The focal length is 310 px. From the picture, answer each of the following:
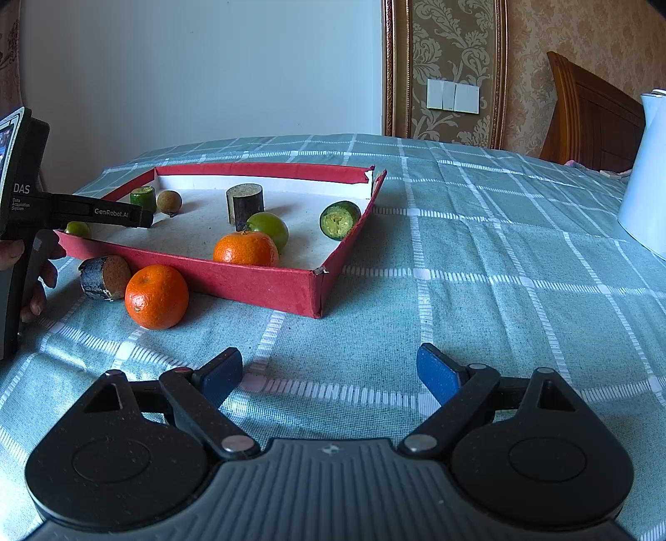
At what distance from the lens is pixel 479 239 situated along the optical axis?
0.850 ft

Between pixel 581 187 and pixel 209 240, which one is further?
pixel 581 187

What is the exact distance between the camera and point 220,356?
4.53 inches

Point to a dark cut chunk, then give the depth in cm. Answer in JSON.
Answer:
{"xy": [104, 278], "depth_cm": 18.5}

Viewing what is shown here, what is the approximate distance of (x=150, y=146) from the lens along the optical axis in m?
0.803

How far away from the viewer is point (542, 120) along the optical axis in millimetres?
832

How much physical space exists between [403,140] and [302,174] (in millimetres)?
345

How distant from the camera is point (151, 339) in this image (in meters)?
0.173

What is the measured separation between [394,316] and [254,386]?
92 millimetres

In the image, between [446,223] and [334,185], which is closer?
[446,223]

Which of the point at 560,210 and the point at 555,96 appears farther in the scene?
the point at 555,96

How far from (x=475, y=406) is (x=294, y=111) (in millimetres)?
912

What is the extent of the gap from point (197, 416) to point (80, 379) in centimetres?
15.0

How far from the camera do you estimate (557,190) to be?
39.3 centimetres

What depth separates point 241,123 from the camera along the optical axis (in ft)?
2.664

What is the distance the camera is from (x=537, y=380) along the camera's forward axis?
2.88 inches

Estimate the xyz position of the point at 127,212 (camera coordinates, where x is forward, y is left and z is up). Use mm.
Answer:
(215, 167, 54)

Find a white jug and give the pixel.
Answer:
(645, 175)

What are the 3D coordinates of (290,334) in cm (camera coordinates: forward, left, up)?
(17.9, 2.3, -3.3)
